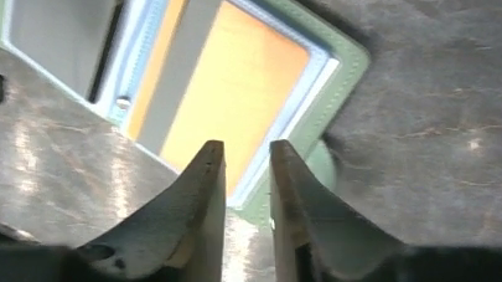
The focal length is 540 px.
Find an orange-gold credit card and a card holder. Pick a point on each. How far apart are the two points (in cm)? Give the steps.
Orange-gold credit card: pixel (223, 67), depth ≈ 20.1 cm
Card holder: pixel (180, 49), depth ≈ 20.6 cm
Offset across the image ≈ 1.8 cm
Depth offset = 20.6 − 20.1 = 0.5 cm
Total distance = √(offset across the image² + depth offset²) = √(1.8² + 0.5²) = 1.9 cm
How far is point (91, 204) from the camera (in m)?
0.293
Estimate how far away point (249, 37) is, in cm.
19.1
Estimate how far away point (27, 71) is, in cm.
26.6
